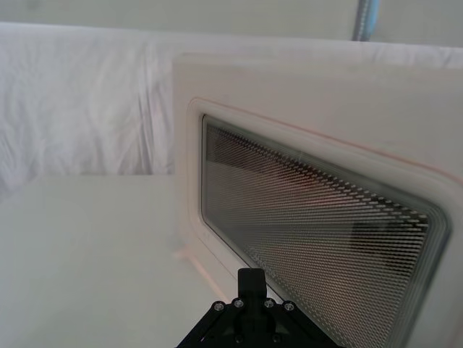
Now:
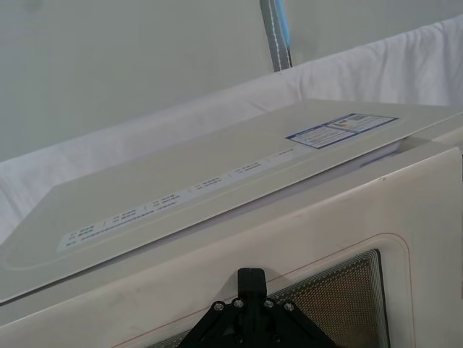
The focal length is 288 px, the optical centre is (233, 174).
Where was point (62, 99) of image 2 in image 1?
[182, 10]
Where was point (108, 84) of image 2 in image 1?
[219, 11]
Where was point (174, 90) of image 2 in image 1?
[267, 35]
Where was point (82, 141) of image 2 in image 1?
[204, 35]
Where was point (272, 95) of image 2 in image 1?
[349, 56]
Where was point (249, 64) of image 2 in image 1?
[332, 37]
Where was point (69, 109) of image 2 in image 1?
[184, 20]
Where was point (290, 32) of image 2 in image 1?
[375, 23]
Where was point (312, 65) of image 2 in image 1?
[387, 45]
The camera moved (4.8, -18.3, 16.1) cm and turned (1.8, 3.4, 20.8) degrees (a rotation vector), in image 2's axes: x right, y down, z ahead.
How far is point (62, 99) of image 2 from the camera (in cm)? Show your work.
Match in image 1: (182, 10)
Lens distortion: small
Without the rotation = (182, 10) rotated by (-1.8, -3.4, -20.8) degrees = (112, 50)
Parallax in x = 112 - 62 = 50 px
Pixels from centre = 112 - 233 = -121 px
Depth = (focal length * move right - pixels from centre * move ahead) / parallax = (288 * 4.8 - (-121) * 16.1) / 50 = (1382.4 - (-1948.1)) / 50 = 3330.5 / 50 = 66.6 cm
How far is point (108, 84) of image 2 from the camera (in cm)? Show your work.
Match in image 1: (219, 11)
Lens distortion: small
Without the rotation = (219, 11) rotated by (-1.8, -3.4, -20.8) degrees = (147, 39)
Parallax in y = 39 - 84 = -45 px
Pixels from centre = 39 - 174 = -135 px
Depth = (focal length * move down - pixels from centre * move ahead) / parallax = (288 * (-18.3) - (-135) * 16.1) / (-45) = (-5270.4 - (-2173.5)) / (-45) = -3096.9 / (-45) = 68.8 cm
